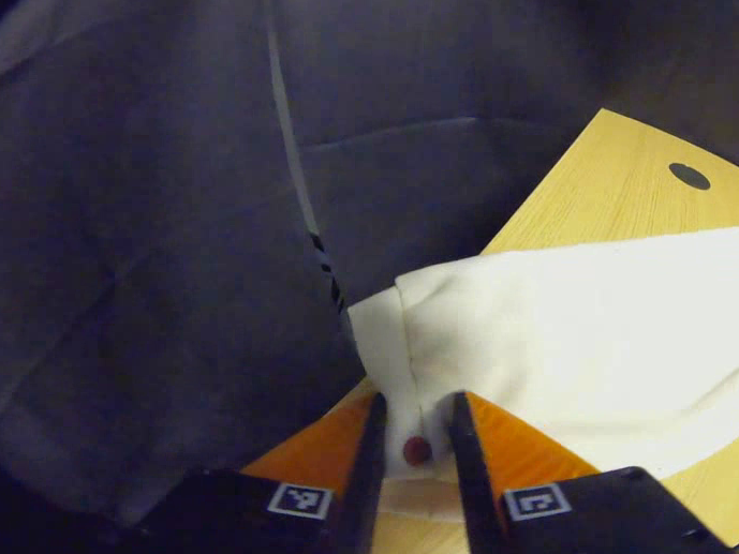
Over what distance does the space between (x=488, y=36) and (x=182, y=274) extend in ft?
1.88

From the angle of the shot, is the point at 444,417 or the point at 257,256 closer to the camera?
the point at 444,417

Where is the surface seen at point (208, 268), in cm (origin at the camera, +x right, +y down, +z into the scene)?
(-23.7, -1.0, 46.5)

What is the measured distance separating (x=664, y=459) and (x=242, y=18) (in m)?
0.56

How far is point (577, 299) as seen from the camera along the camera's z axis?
171 millimetres

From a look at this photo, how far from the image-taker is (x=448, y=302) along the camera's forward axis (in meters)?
0.18

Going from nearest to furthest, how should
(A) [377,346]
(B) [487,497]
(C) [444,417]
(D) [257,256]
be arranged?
(B) [487,497]
(C) [444,417]
(A) [377,346]
(D) [257,256]

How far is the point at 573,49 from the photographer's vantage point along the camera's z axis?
30.2cm

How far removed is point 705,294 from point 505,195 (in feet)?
1.56

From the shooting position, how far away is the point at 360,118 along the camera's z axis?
0.43 meters

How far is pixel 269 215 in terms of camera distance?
1.553 feet

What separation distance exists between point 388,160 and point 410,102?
10.7cm

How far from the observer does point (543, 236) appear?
9.04 inches

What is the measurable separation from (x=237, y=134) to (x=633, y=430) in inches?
19.29

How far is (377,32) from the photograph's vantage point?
33.3cm

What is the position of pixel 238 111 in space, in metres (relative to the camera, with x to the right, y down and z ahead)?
(-0.171, -0.224, 0.358)

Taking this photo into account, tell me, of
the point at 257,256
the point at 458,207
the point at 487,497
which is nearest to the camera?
the point at 487,497

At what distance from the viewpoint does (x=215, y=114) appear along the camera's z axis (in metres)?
0.34

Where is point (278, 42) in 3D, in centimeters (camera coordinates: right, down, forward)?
(-12.7, -31.8, 31.6)

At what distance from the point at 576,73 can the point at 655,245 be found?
34.3cm

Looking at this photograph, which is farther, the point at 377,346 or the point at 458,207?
the point at 458,207

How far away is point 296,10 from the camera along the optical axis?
0.29m

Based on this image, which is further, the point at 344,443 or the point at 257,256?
the point at 257,256
